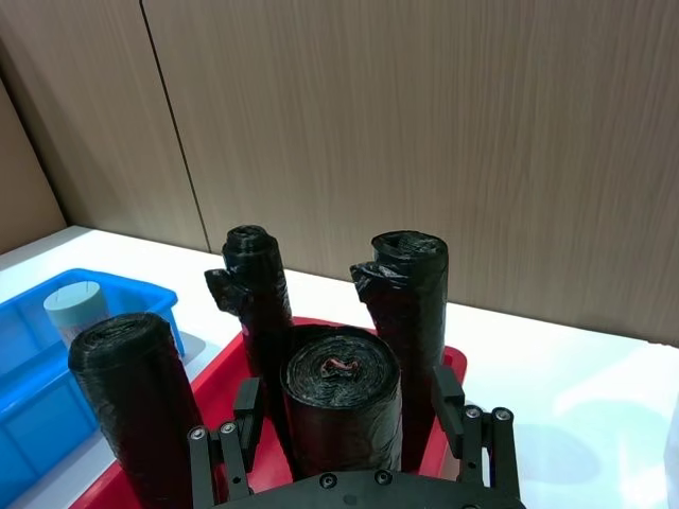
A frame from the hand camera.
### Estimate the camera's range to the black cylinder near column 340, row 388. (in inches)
6.0

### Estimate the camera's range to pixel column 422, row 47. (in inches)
14.4

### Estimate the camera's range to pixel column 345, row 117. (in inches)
17.1

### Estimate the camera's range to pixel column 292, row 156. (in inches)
19.4

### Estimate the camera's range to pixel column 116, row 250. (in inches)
27.7

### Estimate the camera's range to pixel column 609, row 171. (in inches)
13.3

